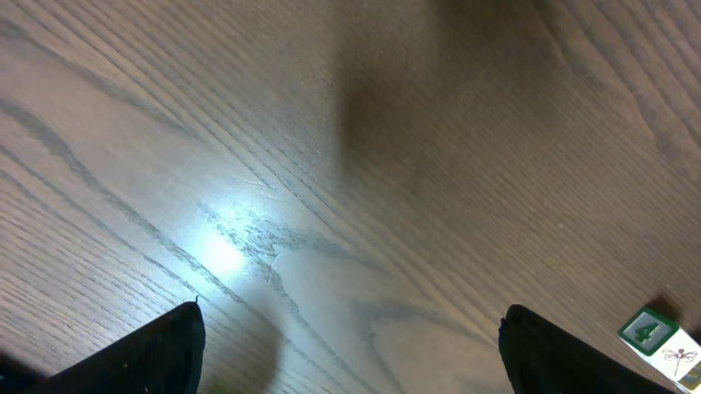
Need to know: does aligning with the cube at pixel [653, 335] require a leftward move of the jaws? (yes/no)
No.
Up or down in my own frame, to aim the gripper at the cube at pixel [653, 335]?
Down.
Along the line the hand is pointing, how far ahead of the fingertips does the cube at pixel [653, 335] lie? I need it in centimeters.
10.9 cm.
